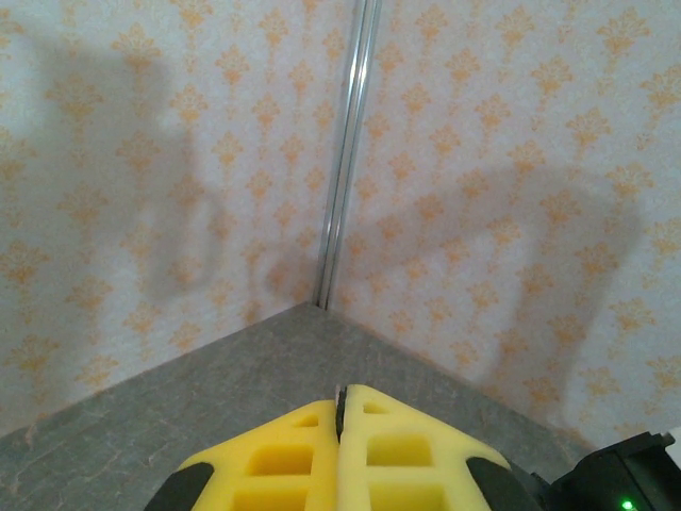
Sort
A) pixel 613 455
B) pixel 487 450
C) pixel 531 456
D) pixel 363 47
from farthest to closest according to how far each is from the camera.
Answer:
pixel 363 47, pixel 531 456, pixel 613 455, pixel 487 450

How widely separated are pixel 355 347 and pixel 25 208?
571 mm

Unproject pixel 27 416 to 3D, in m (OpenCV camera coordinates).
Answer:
(-0.400, 0.208, 0.539)

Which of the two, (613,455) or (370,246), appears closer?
(613,455)

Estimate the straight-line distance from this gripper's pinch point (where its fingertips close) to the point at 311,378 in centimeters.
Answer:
64.3

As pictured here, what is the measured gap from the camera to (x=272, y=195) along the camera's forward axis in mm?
761

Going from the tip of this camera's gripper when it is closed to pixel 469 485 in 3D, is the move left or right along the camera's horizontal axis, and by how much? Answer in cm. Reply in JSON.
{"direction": "right", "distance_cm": 1.7}

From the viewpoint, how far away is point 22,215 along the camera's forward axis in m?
0.46

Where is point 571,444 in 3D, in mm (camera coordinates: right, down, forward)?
(375, 298, 656)

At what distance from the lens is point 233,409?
617 mm

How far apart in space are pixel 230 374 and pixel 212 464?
2.179ft

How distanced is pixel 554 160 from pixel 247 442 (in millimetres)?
691

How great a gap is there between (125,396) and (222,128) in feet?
1.39

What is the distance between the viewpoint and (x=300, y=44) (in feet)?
2.26

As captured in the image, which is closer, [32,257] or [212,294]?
[32,257]

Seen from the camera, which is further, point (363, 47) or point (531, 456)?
point (363, 47)

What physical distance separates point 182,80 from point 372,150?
1.285 ft

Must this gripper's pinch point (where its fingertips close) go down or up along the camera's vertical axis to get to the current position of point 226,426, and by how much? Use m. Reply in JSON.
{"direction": "down", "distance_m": 0.204}

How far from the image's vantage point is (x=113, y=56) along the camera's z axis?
48.3cm

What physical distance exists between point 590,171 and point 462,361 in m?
0.40

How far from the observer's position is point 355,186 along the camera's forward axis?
873 millimetres

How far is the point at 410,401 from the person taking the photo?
0.69 metres

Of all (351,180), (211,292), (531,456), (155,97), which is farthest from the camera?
(351,180)

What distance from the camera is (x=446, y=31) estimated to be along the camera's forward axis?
696 millimetres

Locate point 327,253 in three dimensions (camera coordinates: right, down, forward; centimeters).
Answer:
(-1.8, -0.6, 92.7)

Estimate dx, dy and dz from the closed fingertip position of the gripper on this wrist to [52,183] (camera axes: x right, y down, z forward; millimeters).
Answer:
(-326, -118, 383)

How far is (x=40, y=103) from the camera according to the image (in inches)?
17.41
